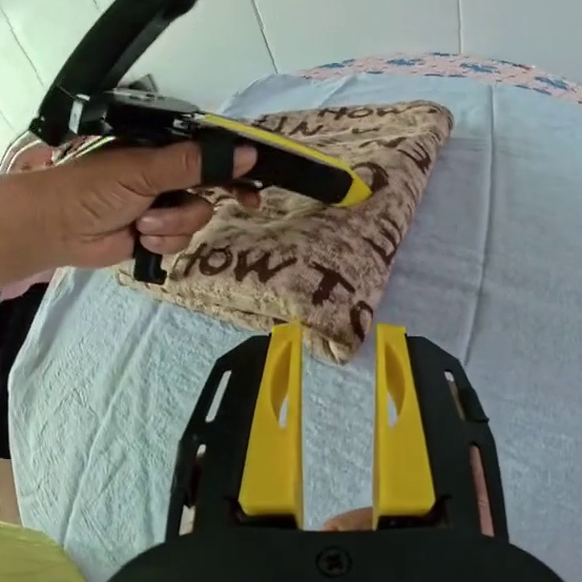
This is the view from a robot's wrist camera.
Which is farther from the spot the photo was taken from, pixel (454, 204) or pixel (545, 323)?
pixel (454, 204)

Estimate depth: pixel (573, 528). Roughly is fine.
7 centimetres

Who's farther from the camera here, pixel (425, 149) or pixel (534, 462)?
pixel (425, 149)

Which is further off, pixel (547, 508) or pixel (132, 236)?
pixel (132, 236)

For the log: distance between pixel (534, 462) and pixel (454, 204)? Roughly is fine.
23 centimetres

